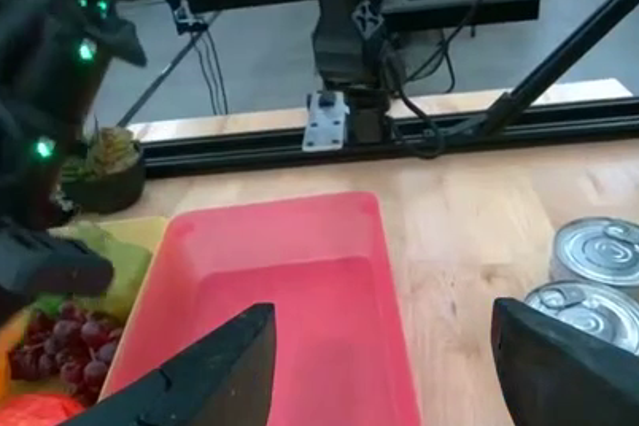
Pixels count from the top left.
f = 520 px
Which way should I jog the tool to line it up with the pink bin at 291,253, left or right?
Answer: Left
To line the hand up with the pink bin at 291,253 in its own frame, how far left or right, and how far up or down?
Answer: Left: 0.050 m and down: 0.128 m
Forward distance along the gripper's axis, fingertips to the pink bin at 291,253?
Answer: Roughly 0.341 m
